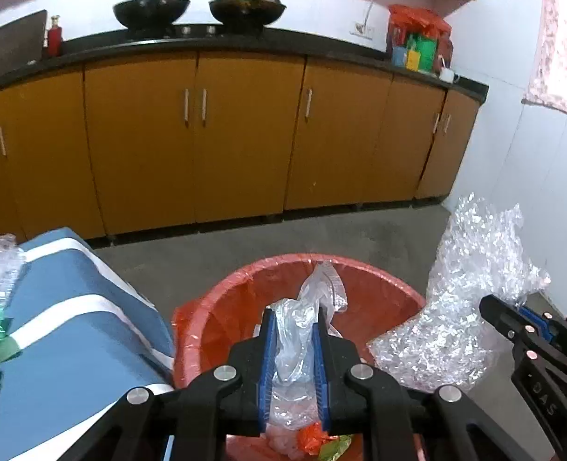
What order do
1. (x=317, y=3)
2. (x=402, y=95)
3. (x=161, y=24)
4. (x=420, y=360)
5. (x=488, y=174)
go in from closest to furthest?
(x=420, y=360) < (x=161, y=24) < (x=402, y=95) < (x=317, y=3) < (x=488, y=174)

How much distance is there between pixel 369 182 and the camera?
1.354m

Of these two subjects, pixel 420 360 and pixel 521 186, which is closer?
pixel 420 360

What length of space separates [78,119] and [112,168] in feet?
0.737

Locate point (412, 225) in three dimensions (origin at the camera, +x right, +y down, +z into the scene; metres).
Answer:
(0.696, -0.031, 1.446)

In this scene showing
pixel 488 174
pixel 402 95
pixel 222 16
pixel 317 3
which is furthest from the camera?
pixel 488 174

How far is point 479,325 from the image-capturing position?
0.159m

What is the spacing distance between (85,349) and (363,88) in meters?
1.196

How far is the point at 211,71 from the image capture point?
0.815 m

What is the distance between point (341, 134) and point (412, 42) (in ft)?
3.197

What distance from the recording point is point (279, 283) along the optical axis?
0.354m

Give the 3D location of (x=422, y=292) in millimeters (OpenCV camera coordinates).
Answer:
(554, 242, 1034)

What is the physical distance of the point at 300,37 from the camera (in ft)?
4.310

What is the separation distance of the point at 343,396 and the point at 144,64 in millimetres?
973

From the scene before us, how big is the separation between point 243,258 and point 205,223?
0.272 meters

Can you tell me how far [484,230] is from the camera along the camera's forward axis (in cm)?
18.0

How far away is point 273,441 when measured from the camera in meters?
0.323

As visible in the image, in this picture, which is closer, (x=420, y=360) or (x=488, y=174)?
(x=420, y=360)

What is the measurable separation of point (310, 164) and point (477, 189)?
3.623 feet

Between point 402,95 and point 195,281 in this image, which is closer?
point 195,281

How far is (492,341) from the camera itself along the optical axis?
0.152m

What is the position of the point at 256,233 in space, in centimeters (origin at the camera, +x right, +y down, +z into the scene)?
(-11.4, 1.3, 123.2)

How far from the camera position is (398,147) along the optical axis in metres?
1.281
